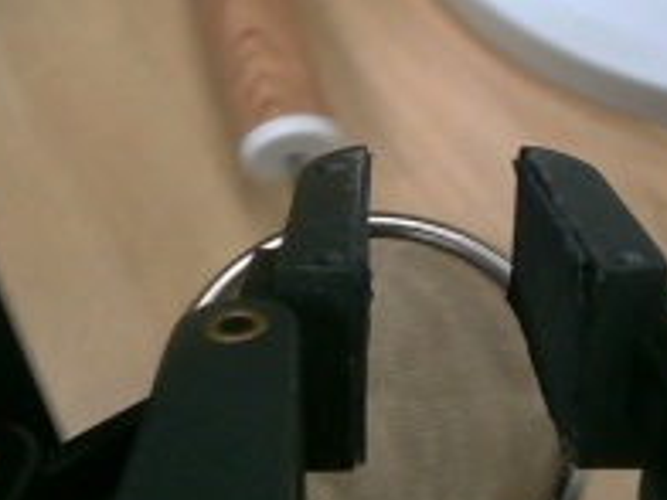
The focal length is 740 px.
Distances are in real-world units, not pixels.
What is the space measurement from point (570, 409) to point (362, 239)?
2.9cm

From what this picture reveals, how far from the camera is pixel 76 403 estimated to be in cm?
16.1

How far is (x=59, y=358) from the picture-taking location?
0.17m

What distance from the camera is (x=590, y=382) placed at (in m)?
0.08

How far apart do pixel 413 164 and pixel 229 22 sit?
5.3cm

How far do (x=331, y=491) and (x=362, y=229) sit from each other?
0.08 m

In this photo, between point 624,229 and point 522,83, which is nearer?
point 624,229

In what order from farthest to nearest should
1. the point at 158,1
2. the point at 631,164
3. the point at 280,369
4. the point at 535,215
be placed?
1. the point at 158,1
2. the point at 631,164
3. the point at 535,215
4. the point at 280,369

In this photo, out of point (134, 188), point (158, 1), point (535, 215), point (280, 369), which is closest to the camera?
point (280, 369)

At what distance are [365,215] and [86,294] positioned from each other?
0.10 metres

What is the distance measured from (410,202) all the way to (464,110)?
26 mm

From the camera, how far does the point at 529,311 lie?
93 millimetres

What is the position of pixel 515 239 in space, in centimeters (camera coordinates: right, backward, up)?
(2.5, -9.8, 0.1)

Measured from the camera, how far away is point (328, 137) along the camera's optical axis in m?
0.15

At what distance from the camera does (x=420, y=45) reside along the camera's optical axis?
0.18 m

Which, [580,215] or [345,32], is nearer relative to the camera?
[580,215]

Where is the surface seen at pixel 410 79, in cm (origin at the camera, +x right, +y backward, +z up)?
(1.9, -17.5, 4.1)

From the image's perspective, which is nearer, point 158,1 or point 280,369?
point 280,369

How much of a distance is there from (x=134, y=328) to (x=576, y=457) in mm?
109

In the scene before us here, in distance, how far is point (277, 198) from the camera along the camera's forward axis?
17.0cm

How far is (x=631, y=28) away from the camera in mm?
155

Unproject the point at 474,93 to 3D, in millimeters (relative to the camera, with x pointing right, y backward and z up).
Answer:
(33, -169, 37)

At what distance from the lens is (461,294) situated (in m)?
0.15
